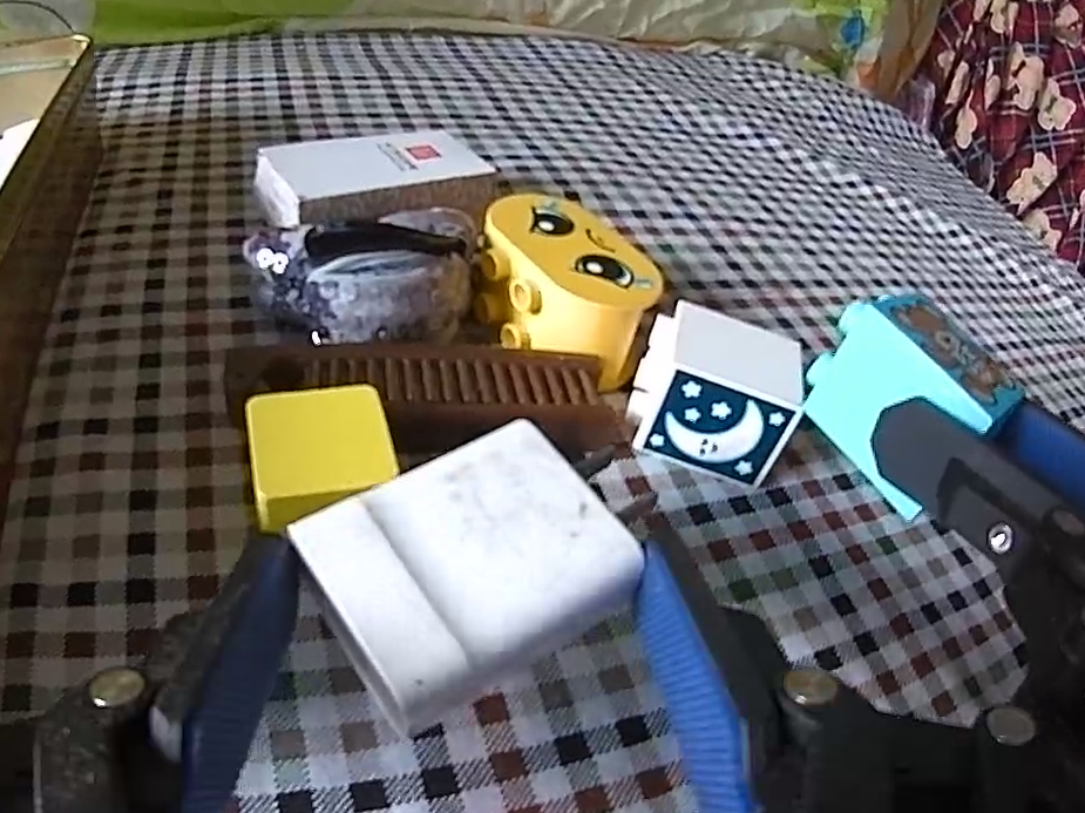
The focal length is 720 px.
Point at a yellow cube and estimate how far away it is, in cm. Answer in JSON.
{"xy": [318, 444], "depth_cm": 14.4}
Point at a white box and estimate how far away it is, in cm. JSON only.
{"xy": [422, 168], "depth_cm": 24.1}
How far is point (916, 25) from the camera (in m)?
0.58
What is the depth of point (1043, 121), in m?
0.58
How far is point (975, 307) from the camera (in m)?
0.29
